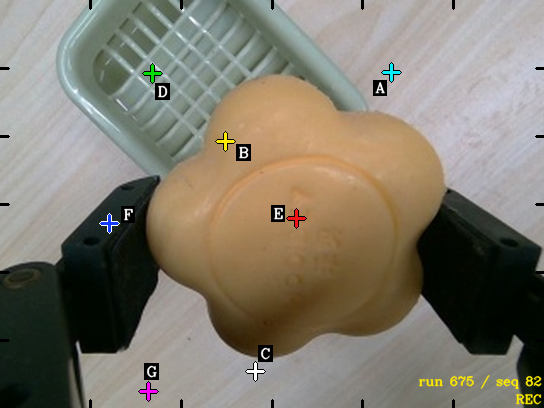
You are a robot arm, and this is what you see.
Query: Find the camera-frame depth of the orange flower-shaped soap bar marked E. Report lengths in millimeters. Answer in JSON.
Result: {"value_mm": 73}
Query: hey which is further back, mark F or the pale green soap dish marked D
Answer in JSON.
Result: {"value": "pale green soap dish marked D"}
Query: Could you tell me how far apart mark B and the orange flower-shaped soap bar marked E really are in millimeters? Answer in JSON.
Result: {"value_mm": 21}
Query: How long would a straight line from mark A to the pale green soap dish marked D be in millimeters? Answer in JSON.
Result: {"value_mm": 113}
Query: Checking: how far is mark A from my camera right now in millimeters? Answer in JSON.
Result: {"value_mm": 179}
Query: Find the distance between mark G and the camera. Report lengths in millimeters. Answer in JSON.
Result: {"value_mm": 212}
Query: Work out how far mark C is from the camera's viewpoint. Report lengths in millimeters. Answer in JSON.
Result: {"value_mm": 208}
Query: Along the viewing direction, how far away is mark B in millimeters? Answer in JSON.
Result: {"value_mm": 74}
